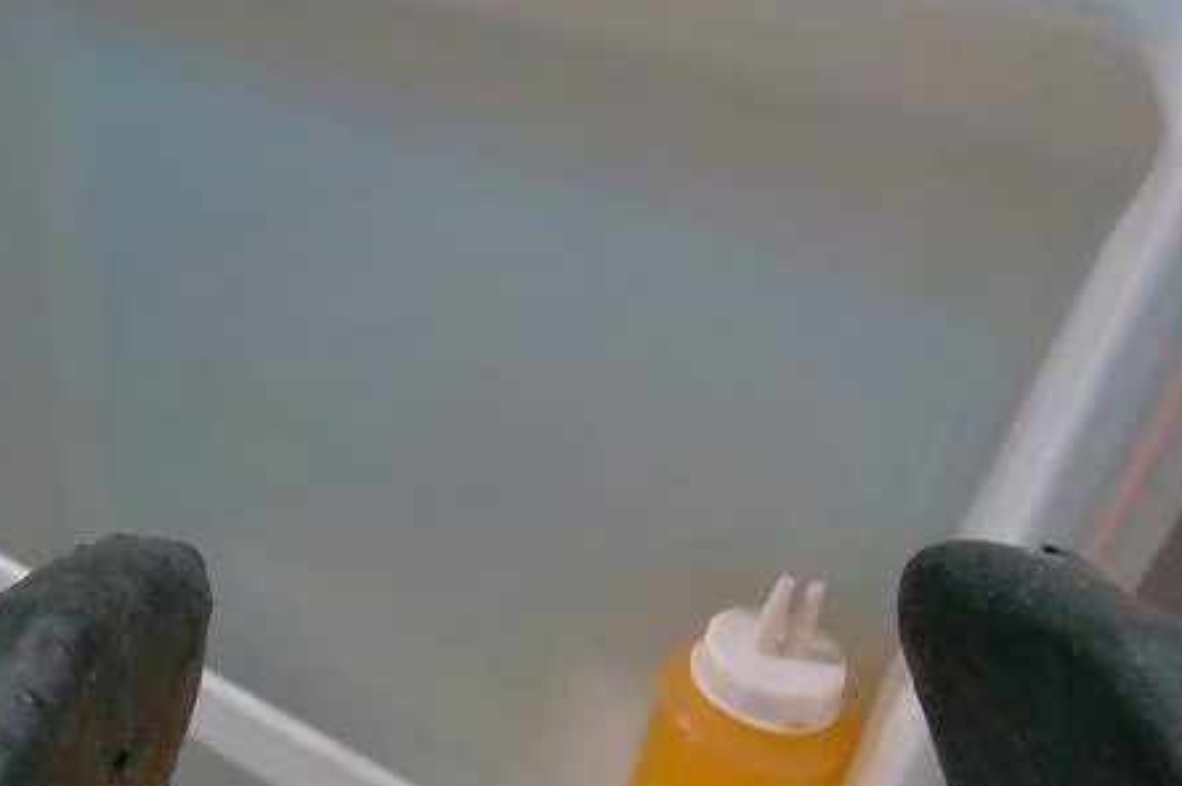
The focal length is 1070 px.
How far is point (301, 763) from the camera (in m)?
0.308
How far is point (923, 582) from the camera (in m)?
0.097
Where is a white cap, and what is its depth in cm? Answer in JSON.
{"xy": [763, 667], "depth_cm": 25.1}
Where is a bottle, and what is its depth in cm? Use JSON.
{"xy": [753, 734], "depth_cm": 25.5}
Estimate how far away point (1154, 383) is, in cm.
16.4
